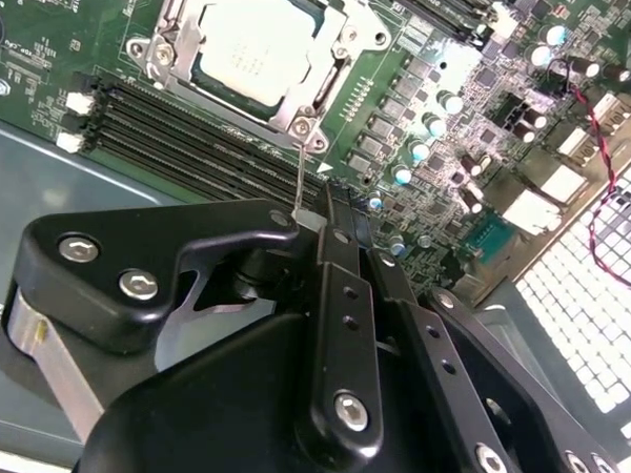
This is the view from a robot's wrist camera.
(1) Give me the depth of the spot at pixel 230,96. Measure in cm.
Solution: Somewhere near 19.2 centimetres.
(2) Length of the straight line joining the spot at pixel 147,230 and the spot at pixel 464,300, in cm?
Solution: Around 19.1 centimetres, point to point.
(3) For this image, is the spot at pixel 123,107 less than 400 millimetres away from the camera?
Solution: Yep
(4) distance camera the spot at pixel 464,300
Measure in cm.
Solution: 23.2 centimetres.
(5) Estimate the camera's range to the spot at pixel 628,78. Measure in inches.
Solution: I'd say 7.3 inches.
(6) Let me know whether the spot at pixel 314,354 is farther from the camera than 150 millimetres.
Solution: Nope
